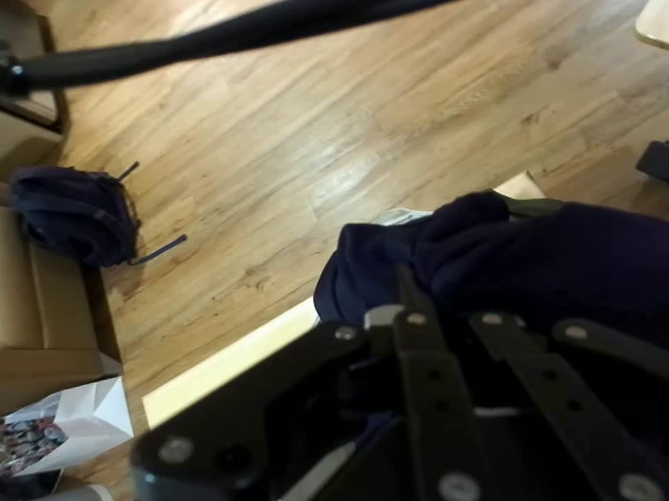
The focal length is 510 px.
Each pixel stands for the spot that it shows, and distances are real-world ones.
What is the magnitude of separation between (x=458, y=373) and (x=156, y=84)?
7.651 ft

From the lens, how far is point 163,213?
200.1cm

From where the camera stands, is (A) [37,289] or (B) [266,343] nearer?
(B) [266,343]

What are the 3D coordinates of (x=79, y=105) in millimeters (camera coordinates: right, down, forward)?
(-1182, -673, 2373)

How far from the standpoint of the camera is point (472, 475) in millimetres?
71

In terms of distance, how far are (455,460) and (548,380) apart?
0.108 feet

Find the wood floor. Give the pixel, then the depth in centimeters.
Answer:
[249, 209], 182.2 centimeters

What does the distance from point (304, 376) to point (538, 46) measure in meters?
1.607

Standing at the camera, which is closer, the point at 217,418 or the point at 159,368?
the point at 217,418

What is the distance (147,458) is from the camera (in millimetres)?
83

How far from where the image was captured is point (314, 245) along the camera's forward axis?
1679 millimetres

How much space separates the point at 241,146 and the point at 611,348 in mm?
1872

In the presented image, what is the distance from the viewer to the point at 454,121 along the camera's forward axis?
1542 mm

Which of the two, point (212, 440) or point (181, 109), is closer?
point (212, 440)

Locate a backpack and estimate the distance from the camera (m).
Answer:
(74, 215), 1.815 m

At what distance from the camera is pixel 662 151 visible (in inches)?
47.88

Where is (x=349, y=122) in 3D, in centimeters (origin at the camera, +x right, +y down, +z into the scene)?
(5.0, -43.0, 170.8)

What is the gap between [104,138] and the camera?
2241 mm

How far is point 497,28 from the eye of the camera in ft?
5.043
